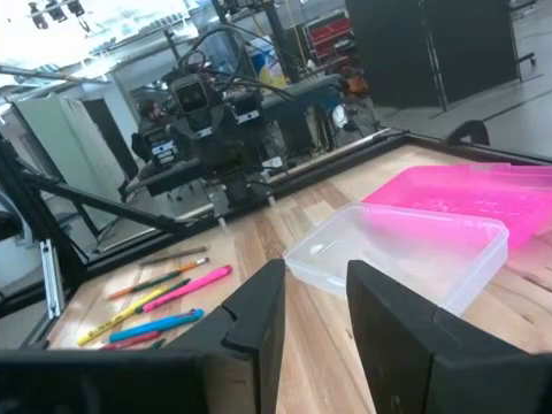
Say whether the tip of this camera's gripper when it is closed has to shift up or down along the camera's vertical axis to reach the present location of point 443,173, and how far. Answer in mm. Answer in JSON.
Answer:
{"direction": "up", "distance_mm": 67}

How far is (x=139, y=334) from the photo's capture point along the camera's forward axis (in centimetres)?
46.8

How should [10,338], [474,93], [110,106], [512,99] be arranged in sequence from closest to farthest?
[10,338] → [512,99] → [474,93] → [110,106]

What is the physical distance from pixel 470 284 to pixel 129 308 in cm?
45.6

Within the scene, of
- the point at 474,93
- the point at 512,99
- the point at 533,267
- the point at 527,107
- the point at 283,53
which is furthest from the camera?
the point at 474,93

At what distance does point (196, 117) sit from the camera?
0.565m

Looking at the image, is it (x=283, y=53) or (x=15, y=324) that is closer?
(x=15, y=324)

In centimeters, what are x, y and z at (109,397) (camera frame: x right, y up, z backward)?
(-1.6, -1.9, -3.7)

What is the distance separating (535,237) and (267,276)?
14.86 inches

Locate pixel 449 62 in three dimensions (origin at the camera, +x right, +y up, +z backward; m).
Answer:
(1.783, 1.485, -3.810)

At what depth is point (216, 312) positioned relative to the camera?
0.238 ft

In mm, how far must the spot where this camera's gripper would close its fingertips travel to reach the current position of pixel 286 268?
381

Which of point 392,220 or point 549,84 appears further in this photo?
point 549,84

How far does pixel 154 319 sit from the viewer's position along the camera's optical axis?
1.657ft

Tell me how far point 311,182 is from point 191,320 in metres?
0.406

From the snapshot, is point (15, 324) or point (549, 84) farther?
point (549, 84)

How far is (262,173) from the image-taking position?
0.803 m

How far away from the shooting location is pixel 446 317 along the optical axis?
69mm

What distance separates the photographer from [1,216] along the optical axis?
0.711 m

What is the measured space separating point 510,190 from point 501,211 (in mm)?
44

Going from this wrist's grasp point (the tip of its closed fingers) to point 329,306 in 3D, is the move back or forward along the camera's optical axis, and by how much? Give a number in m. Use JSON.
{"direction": "forward", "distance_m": 0.282}

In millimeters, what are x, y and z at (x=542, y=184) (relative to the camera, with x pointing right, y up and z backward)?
(302, 25, -416)

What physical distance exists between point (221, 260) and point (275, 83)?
1130mm

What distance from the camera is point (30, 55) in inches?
158.14

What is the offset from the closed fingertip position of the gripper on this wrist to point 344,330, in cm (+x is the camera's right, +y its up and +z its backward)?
(5.3, -9.8, -24.2)

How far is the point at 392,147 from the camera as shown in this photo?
0.779 m

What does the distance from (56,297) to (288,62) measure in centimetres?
128.7
